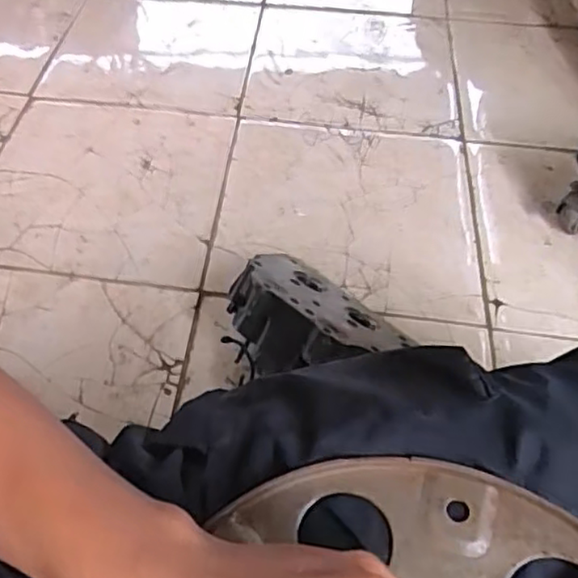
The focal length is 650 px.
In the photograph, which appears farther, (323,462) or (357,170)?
(357,170)

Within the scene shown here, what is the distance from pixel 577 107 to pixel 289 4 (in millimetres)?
649

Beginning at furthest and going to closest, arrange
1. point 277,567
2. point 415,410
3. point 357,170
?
point 357,170 → point 415,410 → point 277,567

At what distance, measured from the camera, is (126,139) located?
44.60 inches

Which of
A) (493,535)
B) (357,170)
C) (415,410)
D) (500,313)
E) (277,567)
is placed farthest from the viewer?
(357,170)

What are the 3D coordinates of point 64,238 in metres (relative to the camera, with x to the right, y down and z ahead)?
(-0.347, -0.077, 0.969)

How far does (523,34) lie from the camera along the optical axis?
4.653 ft

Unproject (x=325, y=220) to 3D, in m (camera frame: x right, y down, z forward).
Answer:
(0.055, -0.109, 1.022)

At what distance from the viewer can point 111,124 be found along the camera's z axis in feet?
3.80

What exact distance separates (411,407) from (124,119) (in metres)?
0.96

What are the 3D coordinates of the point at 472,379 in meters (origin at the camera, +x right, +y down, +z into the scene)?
(0.100, 0.049, 0.376)

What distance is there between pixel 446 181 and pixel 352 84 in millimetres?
266

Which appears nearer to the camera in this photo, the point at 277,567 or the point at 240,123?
the point at 277,567

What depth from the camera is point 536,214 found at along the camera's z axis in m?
1.06

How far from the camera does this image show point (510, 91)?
1.33 m

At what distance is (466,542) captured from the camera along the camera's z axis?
334 mm

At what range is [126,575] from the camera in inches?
10.12

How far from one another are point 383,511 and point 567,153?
984 millimetres

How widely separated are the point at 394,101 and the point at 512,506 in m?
0.98

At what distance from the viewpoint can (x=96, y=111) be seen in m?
1.20

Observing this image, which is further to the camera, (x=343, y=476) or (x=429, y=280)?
(x=429, y=280)

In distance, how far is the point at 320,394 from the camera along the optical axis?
0.40 m

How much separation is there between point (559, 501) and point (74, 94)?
114.6 centimetres
